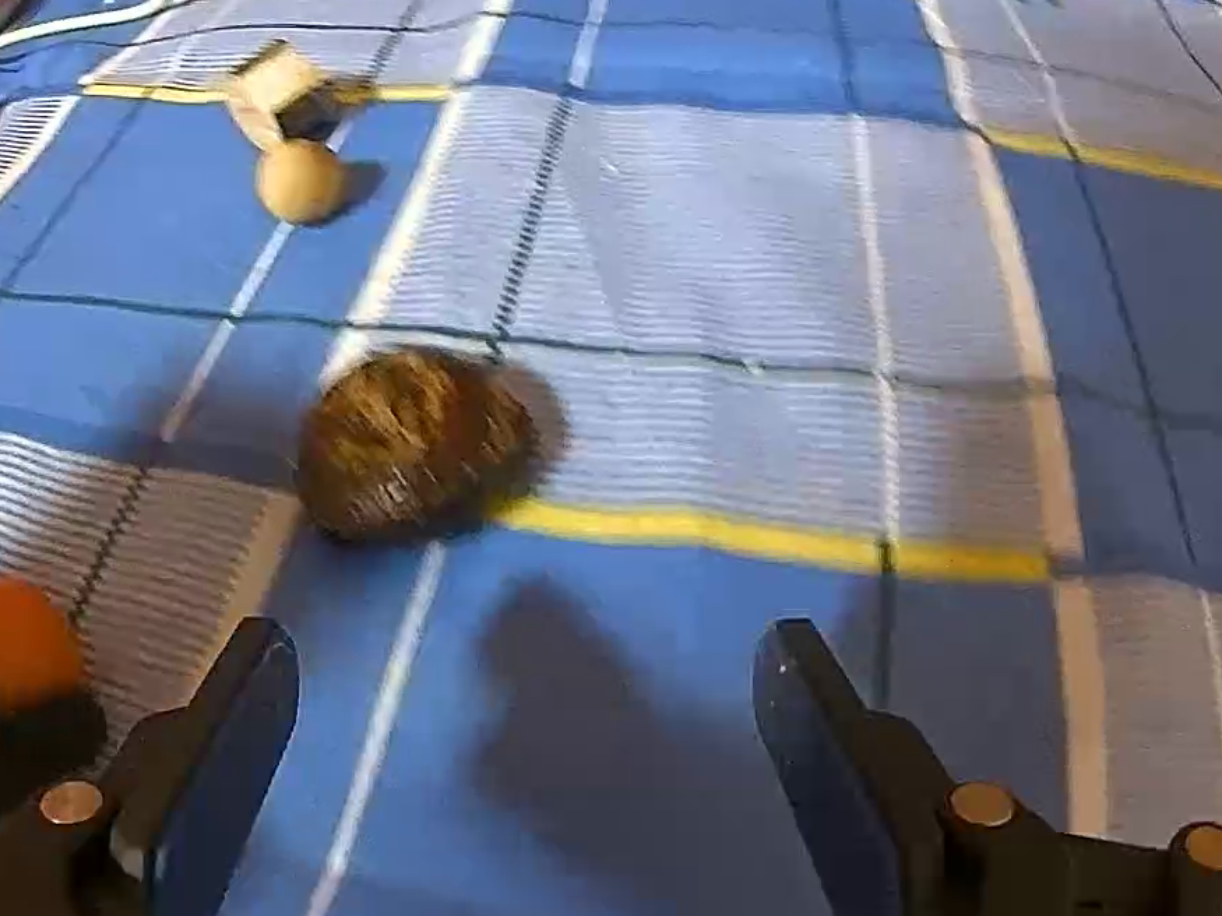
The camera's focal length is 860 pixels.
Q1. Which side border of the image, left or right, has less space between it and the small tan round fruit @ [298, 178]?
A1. Left.

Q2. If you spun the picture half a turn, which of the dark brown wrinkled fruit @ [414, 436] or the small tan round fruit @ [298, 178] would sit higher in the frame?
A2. The dark brown wrinkled fruit.

